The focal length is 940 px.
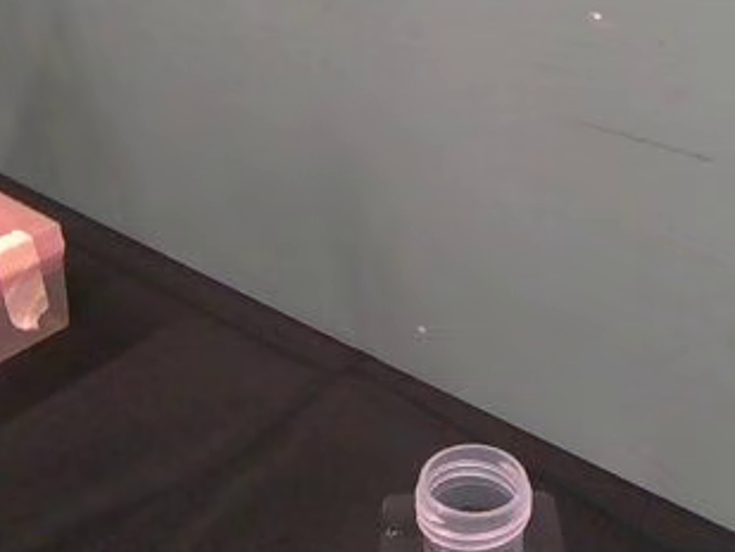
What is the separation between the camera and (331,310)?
1.002 meters

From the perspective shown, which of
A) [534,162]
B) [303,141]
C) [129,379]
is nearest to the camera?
[129,379]

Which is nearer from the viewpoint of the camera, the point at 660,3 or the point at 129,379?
the point at 129,379

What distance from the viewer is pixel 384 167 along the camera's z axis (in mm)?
859

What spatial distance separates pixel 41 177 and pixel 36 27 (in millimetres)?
218

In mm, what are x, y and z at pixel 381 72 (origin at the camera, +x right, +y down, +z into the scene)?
(13, -179, 809)

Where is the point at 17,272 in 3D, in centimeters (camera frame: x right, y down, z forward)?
(-14.9, -0.2, 41.2)

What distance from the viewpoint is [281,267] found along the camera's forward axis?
1.016 m

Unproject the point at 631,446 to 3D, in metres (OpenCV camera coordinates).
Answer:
(0.238, 0.152, 0.845)

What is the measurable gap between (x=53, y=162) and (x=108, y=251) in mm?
744

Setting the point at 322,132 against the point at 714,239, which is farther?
the point at 322,132

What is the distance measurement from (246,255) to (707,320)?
510mm

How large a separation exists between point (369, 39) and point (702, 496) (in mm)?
495

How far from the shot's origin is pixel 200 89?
949 millimetres

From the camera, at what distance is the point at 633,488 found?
16.04 inches

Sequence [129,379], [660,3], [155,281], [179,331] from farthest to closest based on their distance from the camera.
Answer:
[660,3] > [155,281] > [179,331] > [129,379]

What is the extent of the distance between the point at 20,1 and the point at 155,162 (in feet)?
0.800

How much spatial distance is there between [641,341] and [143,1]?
1.916 feet

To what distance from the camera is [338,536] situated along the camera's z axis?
1.168 feet

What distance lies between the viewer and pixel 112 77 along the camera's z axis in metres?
1.025

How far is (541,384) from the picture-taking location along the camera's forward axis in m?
0.874

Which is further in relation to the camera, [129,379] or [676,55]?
[676,55]

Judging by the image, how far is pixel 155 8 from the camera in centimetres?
93.3
